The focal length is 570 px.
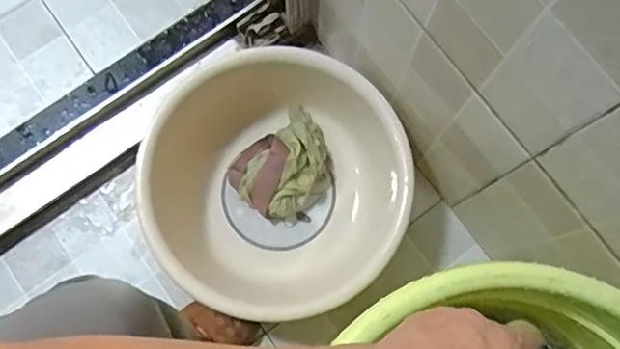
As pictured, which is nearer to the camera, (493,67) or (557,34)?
(557,34)

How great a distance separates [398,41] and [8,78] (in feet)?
1.773

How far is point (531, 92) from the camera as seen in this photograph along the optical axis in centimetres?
43.4

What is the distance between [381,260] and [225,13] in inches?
16.01

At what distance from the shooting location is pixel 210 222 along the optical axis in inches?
30.63

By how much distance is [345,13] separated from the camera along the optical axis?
27.16 inches

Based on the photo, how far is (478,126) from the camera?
544 mm

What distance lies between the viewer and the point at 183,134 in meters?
0.770

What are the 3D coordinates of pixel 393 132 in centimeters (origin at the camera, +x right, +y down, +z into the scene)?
(10.3, -5.2, 70.3)

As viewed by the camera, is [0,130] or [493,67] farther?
[0,130]

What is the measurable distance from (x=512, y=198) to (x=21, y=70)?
25.69 inches

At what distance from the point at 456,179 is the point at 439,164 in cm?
2.7

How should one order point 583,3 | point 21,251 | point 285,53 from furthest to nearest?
point 21,251 > point 285,53 > point 583,3

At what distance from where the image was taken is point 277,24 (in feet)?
2.525

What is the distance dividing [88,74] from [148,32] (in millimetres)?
101

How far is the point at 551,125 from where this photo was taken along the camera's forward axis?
0.439 m

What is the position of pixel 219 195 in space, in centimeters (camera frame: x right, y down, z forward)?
(-12.3, 2.8, 77.3)

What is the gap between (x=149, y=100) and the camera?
773 millimetres

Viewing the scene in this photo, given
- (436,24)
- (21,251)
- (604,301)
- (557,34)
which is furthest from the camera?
(21,251)

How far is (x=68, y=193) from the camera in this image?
749 mm

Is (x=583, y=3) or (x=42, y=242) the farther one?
(x=42, y=242)

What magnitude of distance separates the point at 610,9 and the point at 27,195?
2.276 feet

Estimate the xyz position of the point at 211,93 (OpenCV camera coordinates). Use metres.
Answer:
(-0.129, -0.106, 0.750)
